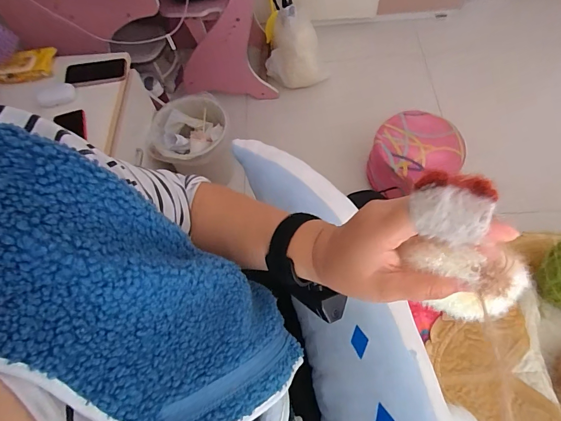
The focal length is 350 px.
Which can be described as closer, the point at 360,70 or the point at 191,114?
the point at 191,114

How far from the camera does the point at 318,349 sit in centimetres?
40.9

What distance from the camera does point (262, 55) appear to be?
1637 millimetres

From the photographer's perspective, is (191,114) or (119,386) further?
(191,114)

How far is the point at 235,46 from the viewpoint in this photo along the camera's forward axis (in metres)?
1.32

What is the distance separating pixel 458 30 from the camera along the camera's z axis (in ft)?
5.47

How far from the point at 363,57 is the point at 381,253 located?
156.0 centimetres

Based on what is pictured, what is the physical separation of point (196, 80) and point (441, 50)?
1.18 m

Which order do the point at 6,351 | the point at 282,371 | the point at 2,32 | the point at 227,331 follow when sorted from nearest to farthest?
the point at 6,351 < the point at 227,331 < the point at 282,371 < the point at 2,32

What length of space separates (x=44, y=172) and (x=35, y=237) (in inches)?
1.47

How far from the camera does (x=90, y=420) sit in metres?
0.20

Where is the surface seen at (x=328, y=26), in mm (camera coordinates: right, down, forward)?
(240, -914, 1722)

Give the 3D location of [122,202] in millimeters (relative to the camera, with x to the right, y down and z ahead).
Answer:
(-101, -5, 221)

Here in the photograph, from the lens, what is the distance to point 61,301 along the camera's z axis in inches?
7.64

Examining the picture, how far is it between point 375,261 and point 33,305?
20.8cm

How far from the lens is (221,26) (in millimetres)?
1262

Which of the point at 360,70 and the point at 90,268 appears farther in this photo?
the point at 360,70

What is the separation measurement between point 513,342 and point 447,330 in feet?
0.31

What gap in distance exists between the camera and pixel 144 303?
22.8 centimetres

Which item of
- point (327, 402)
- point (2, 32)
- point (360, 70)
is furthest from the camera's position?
point (360, 70)

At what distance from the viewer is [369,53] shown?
5.239 feet

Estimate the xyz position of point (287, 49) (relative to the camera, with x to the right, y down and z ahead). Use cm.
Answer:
(3.0, -67.4, 145.2)

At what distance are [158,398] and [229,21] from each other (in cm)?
129.4
